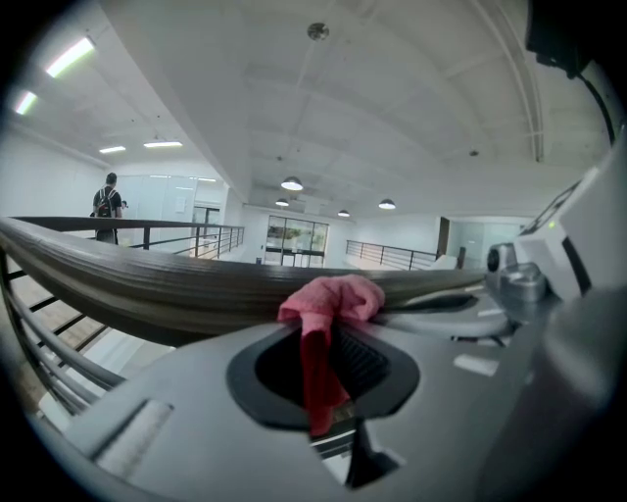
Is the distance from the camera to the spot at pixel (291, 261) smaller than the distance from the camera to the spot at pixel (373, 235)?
No.
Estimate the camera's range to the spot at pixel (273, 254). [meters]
The camera is 7.71 m from the spot at pixel (273, 254).
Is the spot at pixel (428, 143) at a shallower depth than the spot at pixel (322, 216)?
Yes.
